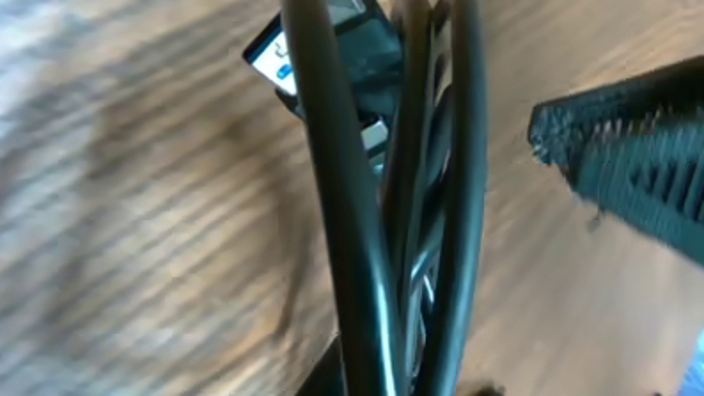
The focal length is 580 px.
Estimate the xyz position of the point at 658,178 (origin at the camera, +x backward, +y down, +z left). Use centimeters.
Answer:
(-14.9, -0.5, -8.3)

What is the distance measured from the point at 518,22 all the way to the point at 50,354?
0.257 meters

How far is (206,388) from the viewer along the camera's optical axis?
0.181m

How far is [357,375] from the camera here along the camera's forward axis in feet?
0.200

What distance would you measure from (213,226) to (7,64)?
0.220 feet

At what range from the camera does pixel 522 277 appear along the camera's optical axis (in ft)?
1.067

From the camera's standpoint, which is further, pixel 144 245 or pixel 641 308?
pixel 641 308

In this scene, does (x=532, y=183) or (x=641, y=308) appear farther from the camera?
(x=641, y=308)

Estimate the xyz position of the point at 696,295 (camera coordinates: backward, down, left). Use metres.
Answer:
(-0.652, 0.117, -0.411)

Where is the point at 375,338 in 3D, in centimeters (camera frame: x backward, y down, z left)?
(-6.0, 1.5, -0.2)

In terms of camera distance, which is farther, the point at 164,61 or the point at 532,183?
the point at 532,183

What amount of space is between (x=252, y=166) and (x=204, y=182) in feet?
0.058

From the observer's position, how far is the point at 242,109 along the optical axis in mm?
181

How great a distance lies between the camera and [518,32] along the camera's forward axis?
29.9 cm

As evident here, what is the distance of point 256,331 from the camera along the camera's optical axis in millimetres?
192

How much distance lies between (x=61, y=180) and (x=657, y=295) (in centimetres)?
54.2

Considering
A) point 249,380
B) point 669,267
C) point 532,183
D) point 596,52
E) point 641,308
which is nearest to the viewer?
point 249,380

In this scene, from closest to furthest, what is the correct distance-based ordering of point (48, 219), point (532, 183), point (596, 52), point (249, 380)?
1. point (48, 219)
2. point (249, 380)
3. point (532, 183)
4. point (596, 52)

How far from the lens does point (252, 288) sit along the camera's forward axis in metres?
0.190

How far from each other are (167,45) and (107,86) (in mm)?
21

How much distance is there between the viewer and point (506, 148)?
300mm

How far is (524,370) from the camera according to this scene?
338 mm
